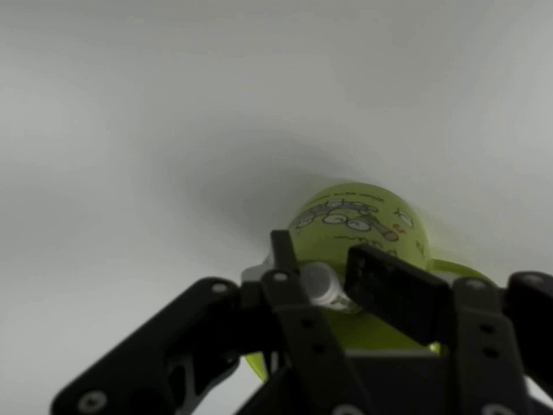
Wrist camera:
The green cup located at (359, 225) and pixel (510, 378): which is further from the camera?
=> the green cup located at (359, 225)
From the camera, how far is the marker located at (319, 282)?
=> 6.3 inches
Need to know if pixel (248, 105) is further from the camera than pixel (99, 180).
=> no
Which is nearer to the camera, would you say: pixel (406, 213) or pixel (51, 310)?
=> pixel (406, 213)
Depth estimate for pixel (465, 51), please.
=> 8.4 inches
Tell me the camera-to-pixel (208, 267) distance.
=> 12.5 inches
